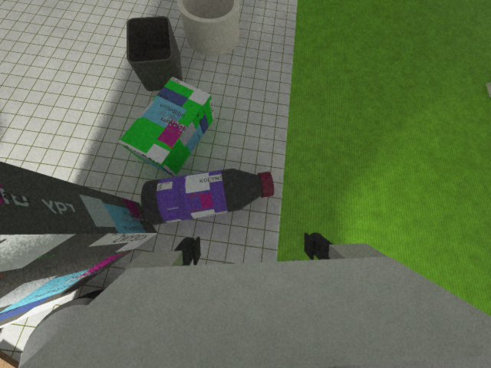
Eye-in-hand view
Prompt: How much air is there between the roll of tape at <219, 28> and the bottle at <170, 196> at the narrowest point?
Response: Approximately 21.6 centimetres

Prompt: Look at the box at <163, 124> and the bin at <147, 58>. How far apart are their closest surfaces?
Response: Approximately 2.7 centimetres

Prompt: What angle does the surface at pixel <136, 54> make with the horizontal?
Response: Approximately 90°

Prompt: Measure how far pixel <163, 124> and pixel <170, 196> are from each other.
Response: Approximately 8.9 centimetres

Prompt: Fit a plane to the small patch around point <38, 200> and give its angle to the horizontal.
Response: Approximately 90°

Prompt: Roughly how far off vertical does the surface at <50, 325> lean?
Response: Approximately 90°

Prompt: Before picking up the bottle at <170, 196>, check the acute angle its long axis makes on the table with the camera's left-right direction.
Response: Approximately 10°

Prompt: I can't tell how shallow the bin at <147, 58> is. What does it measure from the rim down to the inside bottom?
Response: Approximately 4.2 centimetres

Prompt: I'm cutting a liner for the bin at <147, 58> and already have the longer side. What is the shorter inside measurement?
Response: Approximately 5.3 centimetres

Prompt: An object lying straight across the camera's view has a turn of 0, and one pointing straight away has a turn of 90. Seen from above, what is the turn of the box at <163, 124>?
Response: Approximately 63°

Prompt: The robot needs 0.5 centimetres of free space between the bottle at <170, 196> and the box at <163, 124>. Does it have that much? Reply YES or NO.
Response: YES

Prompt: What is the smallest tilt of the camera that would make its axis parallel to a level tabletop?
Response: Approximately 74°

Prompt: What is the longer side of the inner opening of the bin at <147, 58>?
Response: Approximately 7.9 centimetres

